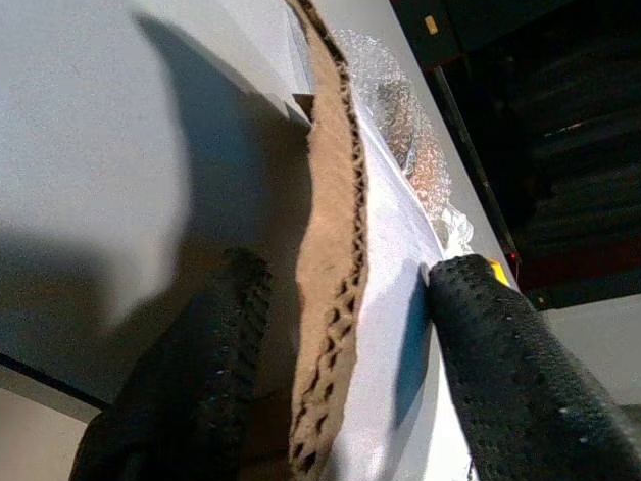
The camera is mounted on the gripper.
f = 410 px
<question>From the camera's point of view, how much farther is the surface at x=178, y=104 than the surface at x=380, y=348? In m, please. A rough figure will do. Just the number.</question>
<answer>0.04</answer>
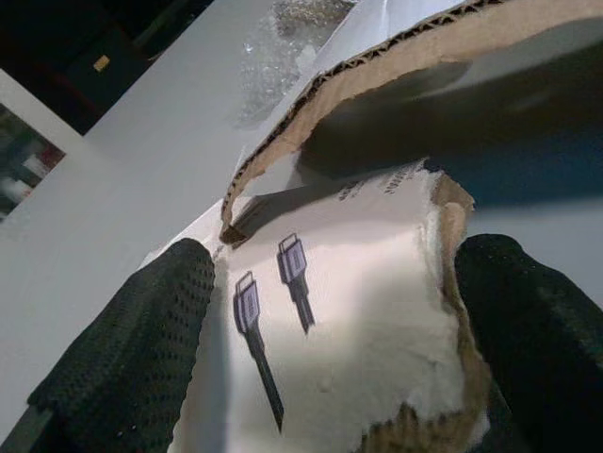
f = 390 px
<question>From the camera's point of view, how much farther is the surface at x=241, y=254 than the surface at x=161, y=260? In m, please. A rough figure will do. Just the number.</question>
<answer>0.03</answer>
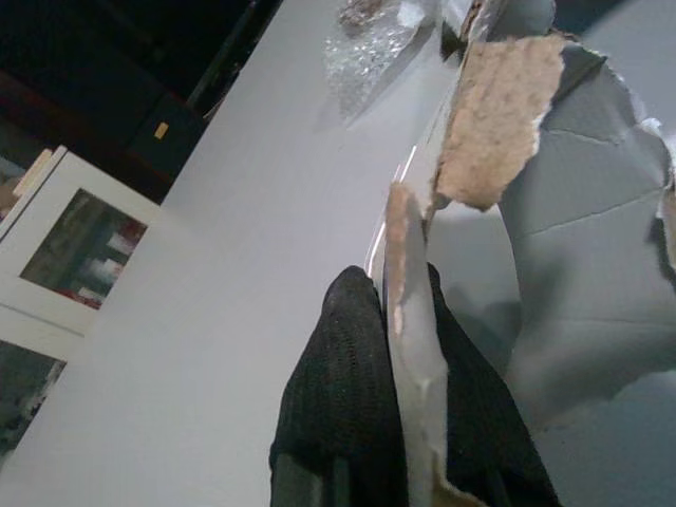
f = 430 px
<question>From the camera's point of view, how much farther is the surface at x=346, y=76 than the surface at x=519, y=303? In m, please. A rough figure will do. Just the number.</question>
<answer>0.18</answer>
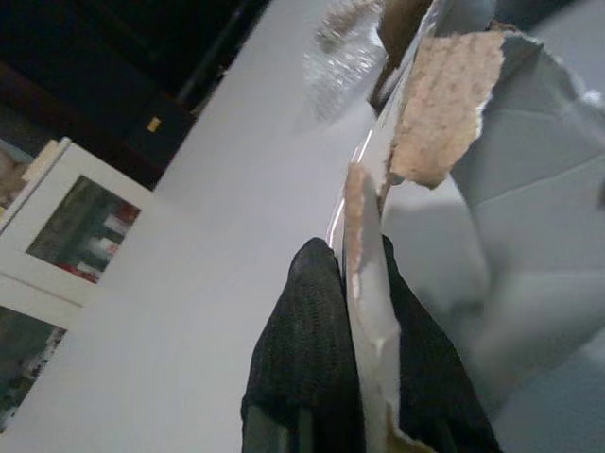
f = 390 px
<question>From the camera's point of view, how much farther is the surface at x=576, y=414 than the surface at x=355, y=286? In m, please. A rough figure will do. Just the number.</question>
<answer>0.04</answer>
